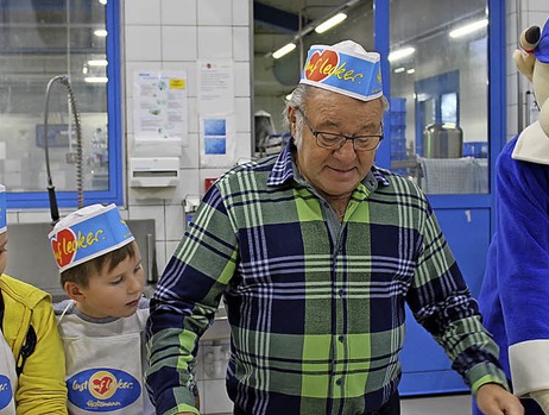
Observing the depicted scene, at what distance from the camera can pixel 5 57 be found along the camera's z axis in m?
3.67

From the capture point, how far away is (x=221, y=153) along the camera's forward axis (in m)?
3.71

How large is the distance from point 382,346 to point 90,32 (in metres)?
2.61

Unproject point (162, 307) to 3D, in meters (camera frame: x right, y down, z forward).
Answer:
(-0.21, 0.19, 1.53)

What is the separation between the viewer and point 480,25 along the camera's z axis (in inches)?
174

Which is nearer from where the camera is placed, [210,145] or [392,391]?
[392,391]

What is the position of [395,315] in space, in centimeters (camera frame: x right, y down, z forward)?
(25, 22, 167)

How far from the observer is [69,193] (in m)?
3.72

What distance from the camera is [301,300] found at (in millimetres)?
1589

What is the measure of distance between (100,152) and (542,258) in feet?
8.14

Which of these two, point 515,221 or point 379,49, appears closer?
point 515,221

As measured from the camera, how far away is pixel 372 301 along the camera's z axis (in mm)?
1627

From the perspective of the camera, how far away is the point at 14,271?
3427 mm

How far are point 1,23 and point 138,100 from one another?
0.71 meters

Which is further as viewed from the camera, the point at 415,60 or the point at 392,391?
the point at 415,60

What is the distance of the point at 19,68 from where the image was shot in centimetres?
369

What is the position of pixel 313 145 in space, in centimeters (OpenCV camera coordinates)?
(7, -12, 157)

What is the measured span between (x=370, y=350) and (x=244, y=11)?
96.9 inches

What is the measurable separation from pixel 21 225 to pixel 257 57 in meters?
1.37

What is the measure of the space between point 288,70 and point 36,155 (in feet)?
4.26

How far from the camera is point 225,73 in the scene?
12.2 ft
